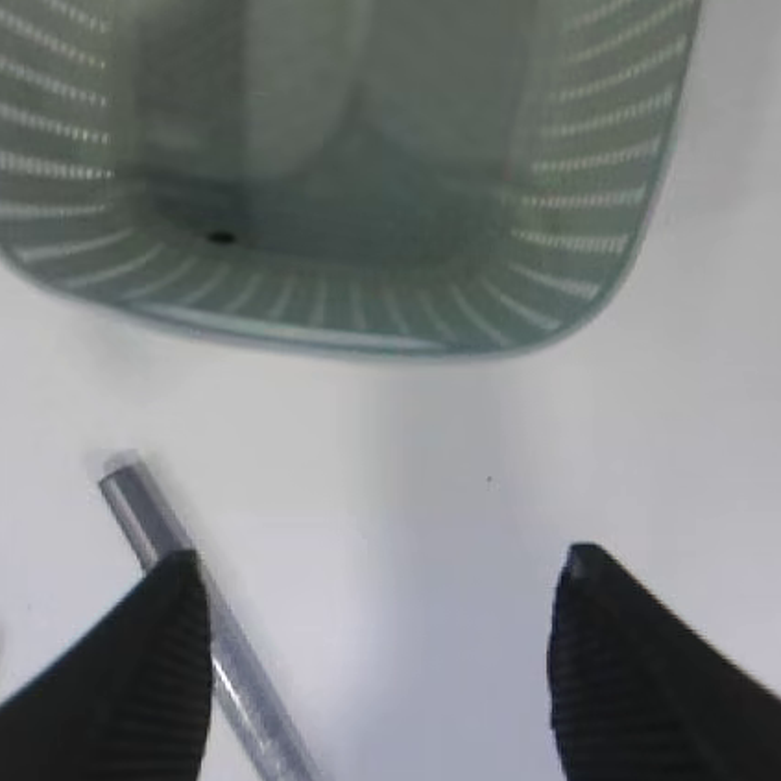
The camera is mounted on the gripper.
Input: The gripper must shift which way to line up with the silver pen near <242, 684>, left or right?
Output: The silver pen near <242, 684>? left.
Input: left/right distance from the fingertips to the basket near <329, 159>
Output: My estimate is 1.1 cm left.
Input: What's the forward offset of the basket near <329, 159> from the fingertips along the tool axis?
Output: 18.4 cm in the pointing direction.
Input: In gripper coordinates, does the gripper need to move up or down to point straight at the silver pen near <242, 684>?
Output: It's down.
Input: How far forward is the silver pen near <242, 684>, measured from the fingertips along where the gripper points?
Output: Around 12.5 cm forward.
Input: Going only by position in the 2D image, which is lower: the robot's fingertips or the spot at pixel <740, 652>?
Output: The spot at pixel <740, 652> is lower in the 2D image.
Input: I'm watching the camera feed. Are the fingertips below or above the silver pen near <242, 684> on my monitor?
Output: The fingertips appear above the silver pen near <242, 684> in the shot.
